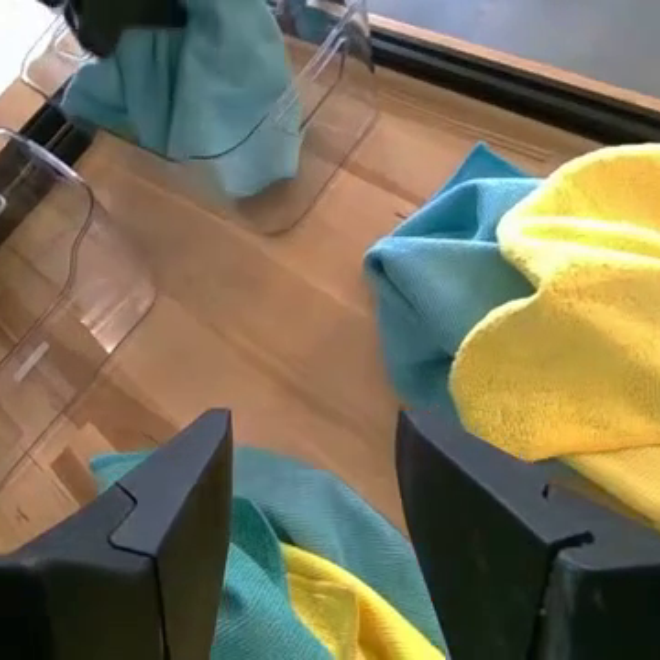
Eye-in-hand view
Q: Where would the teal microfiber towel located at <440, 274> land, top or bottom, once the image is given a quarter-turn clockwise?
A: bottom
Q: If this photo were printed across a two-page spread, which page would the teal microfiber towel located at <440, 274> be on, right or left?
A: right
Q: Suppose the big yellow towel located at <627, 373> moved straight down the image without any sideways drift. Would it end up in the left half of the frame?
A: no
